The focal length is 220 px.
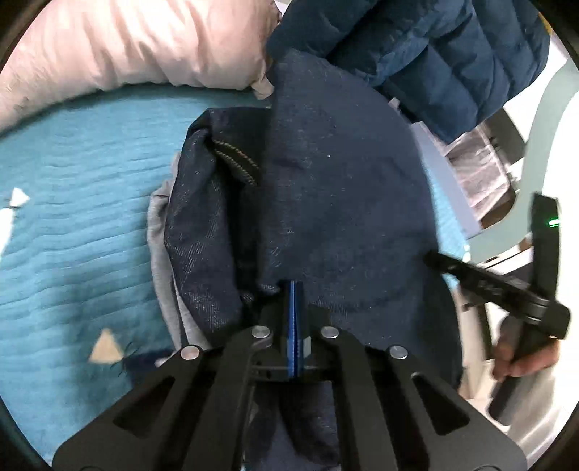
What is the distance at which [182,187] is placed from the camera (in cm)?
12.0

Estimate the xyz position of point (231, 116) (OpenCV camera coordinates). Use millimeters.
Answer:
(-40, -83, 134)

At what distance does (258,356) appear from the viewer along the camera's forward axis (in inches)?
2.75

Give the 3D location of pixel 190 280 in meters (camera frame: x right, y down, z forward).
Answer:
(-0.055, 0.025, 0.115)

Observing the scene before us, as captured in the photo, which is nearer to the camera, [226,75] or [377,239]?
[377,239]

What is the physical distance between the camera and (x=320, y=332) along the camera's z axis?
0.08m

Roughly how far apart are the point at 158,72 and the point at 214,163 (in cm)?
21.4

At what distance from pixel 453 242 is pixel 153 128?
2.484 feet

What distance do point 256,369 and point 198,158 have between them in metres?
0.12

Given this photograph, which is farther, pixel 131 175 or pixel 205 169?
pixel 131 175

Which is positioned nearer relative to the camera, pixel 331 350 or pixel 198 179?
pixel 331 350

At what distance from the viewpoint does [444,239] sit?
20.05 inches

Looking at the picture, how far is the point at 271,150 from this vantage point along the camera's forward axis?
12.0cm

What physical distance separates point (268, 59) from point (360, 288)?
0.32 metres

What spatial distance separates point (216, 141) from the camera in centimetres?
12.9

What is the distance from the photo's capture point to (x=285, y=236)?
12.3cm

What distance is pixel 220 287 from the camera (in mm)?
118
